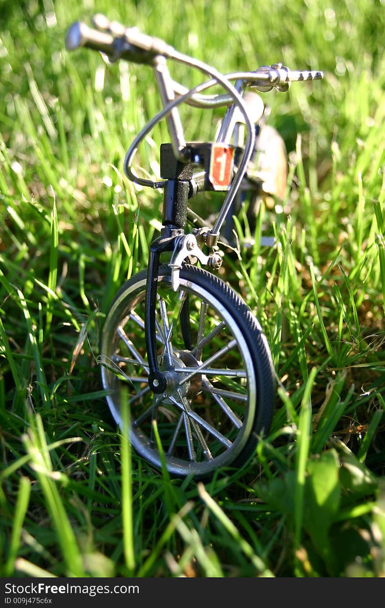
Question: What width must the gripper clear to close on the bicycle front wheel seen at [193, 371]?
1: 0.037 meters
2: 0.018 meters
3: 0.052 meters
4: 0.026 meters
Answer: 3: 0.052 meters

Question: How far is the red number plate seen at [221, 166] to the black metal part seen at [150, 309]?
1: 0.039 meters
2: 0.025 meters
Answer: 1: 0.039 meters

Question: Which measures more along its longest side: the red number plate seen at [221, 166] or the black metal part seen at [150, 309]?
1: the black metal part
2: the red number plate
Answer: 1: the black metal part

